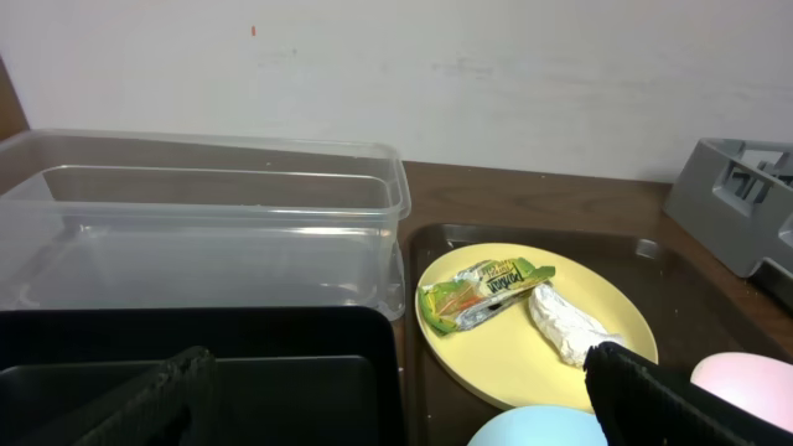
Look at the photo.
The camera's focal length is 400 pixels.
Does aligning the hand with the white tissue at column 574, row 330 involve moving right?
Yep

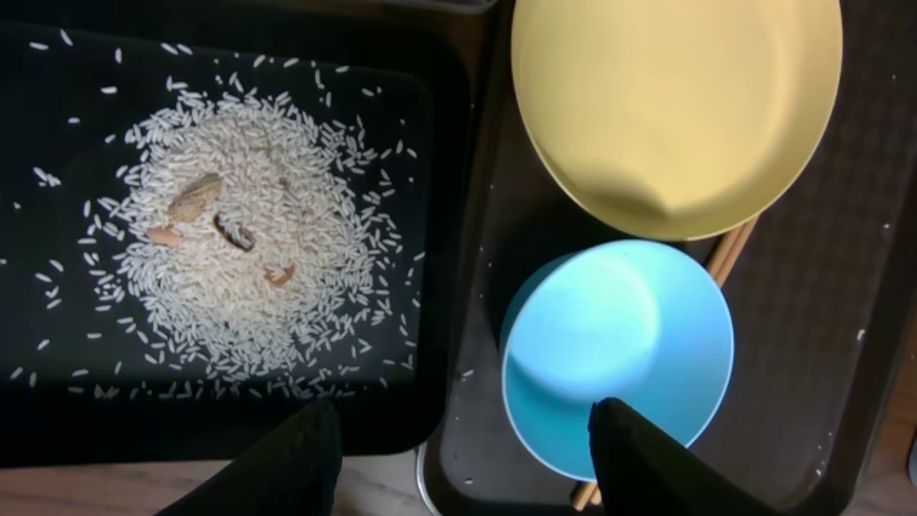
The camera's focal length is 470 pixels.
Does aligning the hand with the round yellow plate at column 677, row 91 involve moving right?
Yep

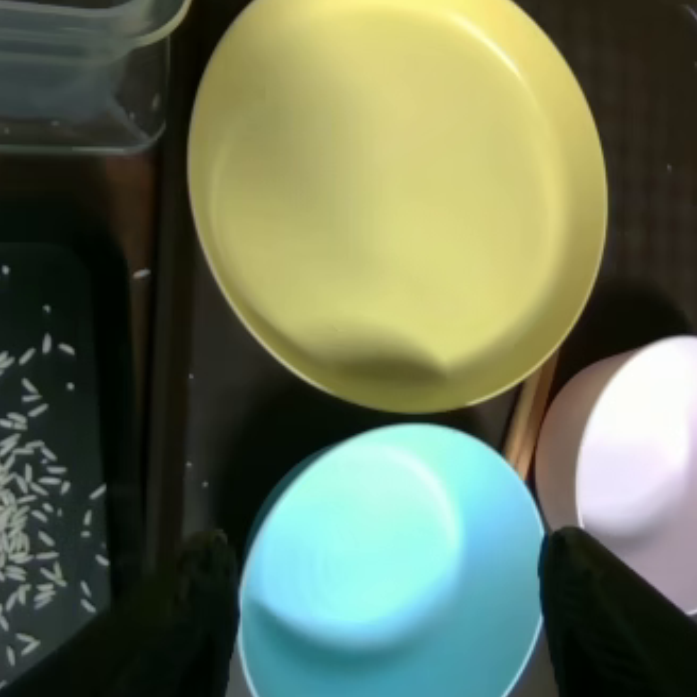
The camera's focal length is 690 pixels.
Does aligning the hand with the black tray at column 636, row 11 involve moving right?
Yep

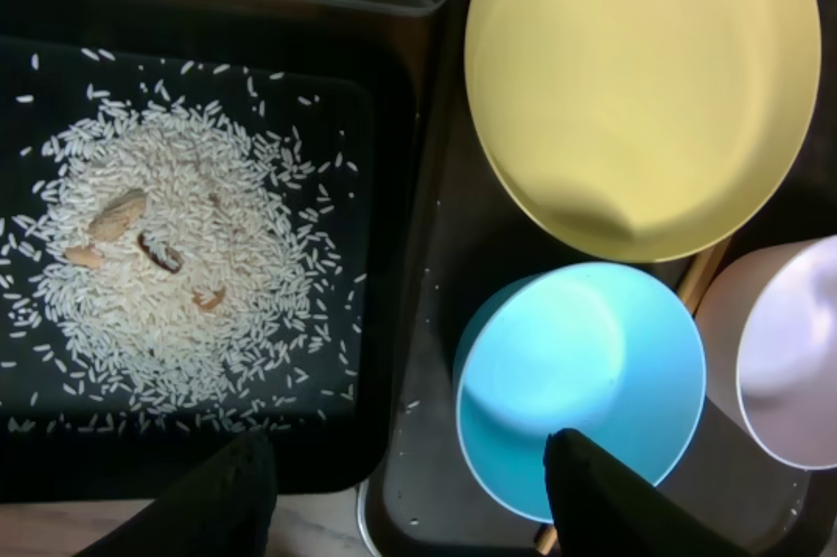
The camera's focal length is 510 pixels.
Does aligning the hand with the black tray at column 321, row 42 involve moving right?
Nope

